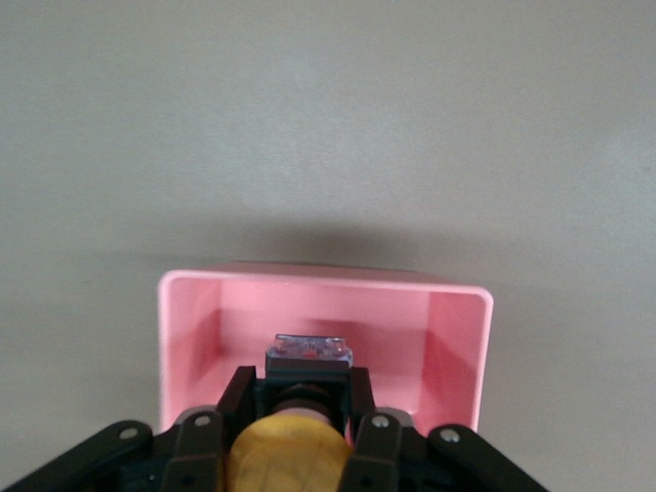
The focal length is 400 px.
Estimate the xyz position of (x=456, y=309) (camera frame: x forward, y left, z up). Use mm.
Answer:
(205, -65, -32)

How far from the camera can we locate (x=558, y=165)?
0.767 feet

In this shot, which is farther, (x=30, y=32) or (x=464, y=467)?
(x=30, y=32)

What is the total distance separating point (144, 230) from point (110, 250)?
0.024 metres

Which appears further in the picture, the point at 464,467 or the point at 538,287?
the point at 538,287

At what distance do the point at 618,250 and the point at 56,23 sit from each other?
1.157ft

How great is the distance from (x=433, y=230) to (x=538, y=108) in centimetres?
9.3

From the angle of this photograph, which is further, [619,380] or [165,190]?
[619,380]

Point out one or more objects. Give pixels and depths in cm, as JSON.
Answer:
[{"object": "yellow button", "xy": [287, 456], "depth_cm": 11.1}]

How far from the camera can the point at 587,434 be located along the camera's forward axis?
256 millimetres

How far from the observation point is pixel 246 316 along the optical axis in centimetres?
23.9

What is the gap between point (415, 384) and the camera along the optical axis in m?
0.248

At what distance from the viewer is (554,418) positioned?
0.254 meters

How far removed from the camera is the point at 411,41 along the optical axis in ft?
0.733

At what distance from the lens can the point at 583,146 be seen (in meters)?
0.233

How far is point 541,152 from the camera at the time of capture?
233 millimetres

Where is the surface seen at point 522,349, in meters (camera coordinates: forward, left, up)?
(0.248, -0.120, -0.064)

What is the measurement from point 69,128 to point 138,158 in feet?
0.140
